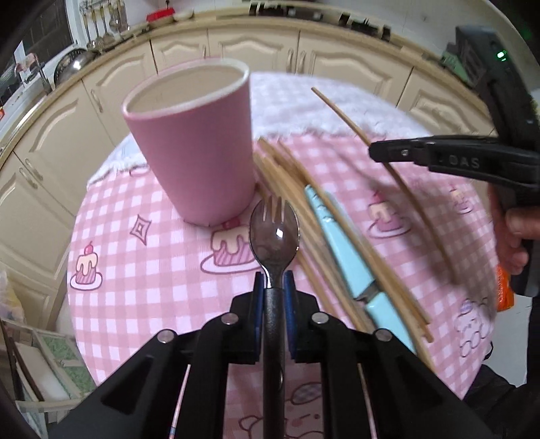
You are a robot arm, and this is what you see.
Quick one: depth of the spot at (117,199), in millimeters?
The camera is 181 millimeters from the spot at (117,199).

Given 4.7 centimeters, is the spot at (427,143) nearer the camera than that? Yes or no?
No

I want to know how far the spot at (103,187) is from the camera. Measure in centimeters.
It's 18.9 centimeters away.

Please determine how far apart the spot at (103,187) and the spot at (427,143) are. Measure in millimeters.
327 millimeters

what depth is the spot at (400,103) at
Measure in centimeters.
55.4 centimeters, roughly.

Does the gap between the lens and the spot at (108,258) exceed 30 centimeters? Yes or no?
No

